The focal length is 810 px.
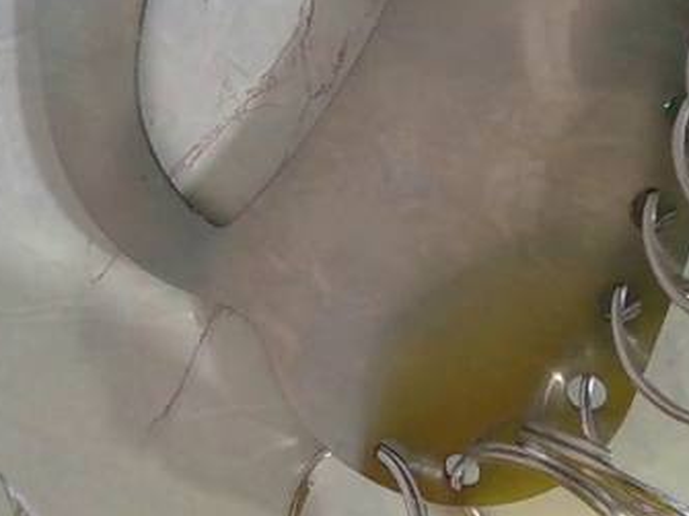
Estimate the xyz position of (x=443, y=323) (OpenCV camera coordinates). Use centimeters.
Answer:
(1.1, 0.7, 8.9)

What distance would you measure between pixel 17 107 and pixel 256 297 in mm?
41

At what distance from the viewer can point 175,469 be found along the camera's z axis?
4.42 inches

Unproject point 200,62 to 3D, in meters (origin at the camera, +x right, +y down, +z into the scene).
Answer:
(-0.017, -0.023, 0.094)

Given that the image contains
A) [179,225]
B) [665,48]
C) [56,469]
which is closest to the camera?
[665,48]

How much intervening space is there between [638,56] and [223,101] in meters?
0.05

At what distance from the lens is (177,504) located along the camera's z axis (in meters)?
0.11

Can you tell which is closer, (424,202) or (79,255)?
(424,202)

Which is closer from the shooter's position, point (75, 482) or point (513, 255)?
point (513, 255)

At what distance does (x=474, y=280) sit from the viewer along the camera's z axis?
0.283 ft

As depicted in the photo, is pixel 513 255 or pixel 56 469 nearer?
pixel 513 255

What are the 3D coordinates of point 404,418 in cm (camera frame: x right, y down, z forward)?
(0.7, 1.9, 9.5)

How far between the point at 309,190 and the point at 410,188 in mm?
12

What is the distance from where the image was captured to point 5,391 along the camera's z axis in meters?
0.12

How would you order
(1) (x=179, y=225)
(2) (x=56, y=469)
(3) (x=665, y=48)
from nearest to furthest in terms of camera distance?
(3) (x=665, y=48)
(1) (x=179, y=225)
(2) (x=56, y=469)

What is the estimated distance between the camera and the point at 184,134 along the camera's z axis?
0.10 metres

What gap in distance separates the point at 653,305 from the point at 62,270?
0.08 m

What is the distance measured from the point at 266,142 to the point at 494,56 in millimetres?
29

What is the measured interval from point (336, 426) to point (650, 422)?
0.120ft

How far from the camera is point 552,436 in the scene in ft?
0.29

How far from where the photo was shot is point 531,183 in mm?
81

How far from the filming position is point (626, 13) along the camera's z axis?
2.88 inches

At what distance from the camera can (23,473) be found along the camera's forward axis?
0.408ft
